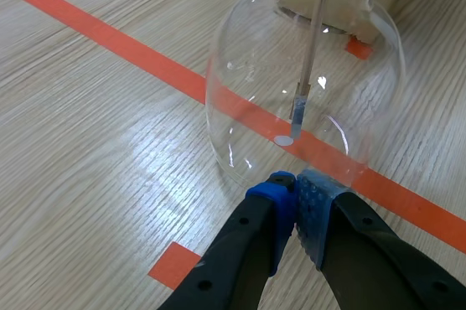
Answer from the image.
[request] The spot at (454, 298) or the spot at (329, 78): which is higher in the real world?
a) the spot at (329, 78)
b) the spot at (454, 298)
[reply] b
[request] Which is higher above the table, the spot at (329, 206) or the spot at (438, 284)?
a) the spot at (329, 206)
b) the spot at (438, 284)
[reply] b
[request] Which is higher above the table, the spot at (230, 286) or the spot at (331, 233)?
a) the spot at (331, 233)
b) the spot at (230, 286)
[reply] b
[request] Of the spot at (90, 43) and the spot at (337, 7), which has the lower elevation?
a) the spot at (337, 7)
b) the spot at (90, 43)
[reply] b
